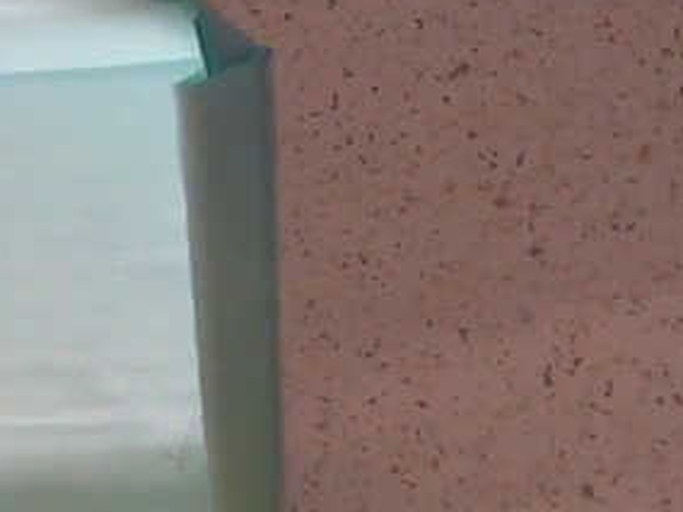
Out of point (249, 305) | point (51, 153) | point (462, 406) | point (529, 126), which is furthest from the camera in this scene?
point (529, 126)

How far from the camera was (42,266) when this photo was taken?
0.359 feet

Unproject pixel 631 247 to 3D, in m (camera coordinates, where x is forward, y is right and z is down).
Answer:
(0.275, 0.081, -0.002)

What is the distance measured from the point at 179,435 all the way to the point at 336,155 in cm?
18.3

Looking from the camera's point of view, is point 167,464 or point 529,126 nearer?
point 167,464

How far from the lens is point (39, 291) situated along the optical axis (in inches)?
4.33

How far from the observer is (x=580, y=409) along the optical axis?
0.856 ft

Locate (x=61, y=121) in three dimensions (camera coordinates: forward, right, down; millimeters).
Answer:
(106, -32, -15)

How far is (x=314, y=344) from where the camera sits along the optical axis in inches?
10.61

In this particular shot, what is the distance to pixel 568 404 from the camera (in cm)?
26.1

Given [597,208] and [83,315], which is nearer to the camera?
[83,315]

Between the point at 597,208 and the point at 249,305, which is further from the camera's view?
the point at 597,208

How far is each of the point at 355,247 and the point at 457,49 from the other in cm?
7.1

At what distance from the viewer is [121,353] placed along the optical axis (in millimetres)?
112

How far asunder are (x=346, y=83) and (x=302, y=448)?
0.113m

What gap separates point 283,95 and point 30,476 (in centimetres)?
19.8

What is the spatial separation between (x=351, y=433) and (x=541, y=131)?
4.16 inches

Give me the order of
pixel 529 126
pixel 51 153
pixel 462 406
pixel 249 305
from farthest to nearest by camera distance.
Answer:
pixel 529 126 → pixel 462 406 → pixel 51 153 → pixel 249 305

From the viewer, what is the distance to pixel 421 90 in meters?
0.294

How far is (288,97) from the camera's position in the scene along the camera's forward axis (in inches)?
11.63

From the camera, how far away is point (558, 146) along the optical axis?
286 mm

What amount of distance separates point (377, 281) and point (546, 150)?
0.063 meters

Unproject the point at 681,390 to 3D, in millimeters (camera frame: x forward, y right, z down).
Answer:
(261, 91, 36)
